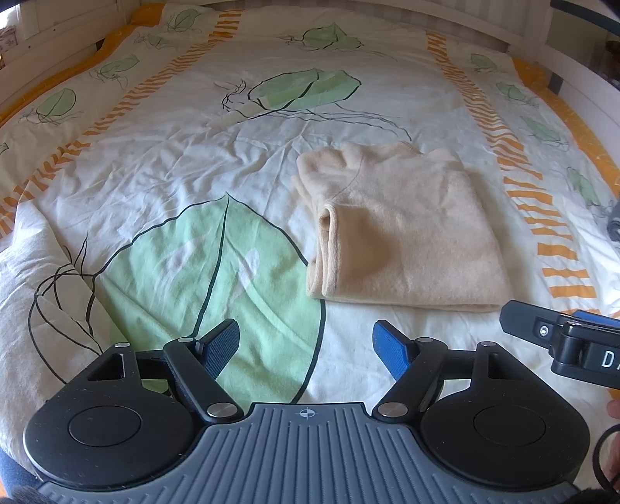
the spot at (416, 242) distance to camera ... 0.232m.
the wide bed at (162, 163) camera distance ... 0.356m.
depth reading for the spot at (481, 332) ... 0.216m.
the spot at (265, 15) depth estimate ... 0.804m.
